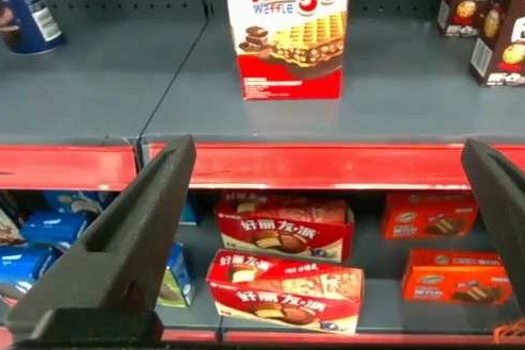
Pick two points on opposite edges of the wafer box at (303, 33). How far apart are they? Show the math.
Real size ≈ 9.9 cm
Edge pixels: (232, 33), (345, 33)
Size in the image = 345 - 232 = 113 px
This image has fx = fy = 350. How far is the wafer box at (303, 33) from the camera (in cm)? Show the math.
Distance = focal length · real size / size in the image = 350 · 9.9 / 113 = 30.7 cm
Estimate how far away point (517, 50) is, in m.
0.329
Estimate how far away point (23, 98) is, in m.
0.359
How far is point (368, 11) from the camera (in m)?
0.492
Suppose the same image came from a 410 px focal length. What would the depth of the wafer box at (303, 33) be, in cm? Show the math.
Distance = focal length · real size / size in the image = 410 · 9.9 / 113 = 35.9 cm
